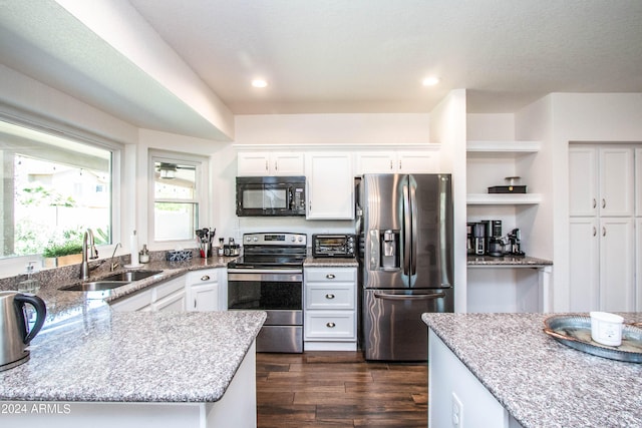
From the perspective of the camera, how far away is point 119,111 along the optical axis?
2518mm

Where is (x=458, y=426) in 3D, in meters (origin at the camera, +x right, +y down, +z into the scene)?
(0.53, 0.82, 1.11)

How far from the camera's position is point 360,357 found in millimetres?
2777

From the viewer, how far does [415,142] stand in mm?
3500

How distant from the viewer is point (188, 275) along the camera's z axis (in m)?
2.70

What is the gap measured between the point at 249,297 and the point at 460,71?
9.26ft

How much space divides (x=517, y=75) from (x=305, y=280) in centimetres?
267

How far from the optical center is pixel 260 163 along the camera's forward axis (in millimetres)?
3225

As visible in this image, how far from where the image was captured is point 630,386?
0.79 meters

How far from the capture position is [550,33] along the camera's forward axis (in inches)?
76.5

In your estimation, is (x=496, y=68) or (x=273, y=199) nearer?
(x=496, y=68)

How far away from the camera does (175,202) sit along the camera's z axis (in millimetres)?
3334

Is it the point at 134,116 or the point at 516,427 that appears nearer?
the point at 516,427

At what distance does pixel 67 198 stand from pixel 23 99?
79 centimetres

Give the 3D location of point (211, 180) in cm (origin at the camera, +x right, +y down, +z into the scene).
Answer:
(-134, -40, 351)

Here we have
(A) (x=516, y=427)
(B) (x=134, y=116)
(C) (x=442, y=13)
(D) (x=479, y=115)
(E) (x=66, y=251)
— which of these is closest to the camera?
(A) (x=516, y=427)

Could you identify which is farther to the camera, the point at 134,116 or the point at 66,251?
the point at 134,116

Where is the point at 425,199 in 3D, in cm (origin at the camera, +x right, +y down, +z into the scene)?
(99, -13, 271)

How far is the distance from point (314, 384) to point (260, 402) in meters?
0.45

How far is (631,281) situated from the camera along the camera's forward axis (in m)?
2.91

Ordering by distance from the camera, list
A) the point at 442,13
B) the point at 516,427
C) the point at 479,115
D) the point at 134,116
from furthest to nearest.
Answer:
the point at 479,115, the point at 134,116, the point at 442,13, the point at 516,427

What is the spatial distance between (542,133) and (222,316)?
11.5 ft

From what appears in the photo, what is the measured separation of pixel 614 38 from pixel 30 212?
4285mm
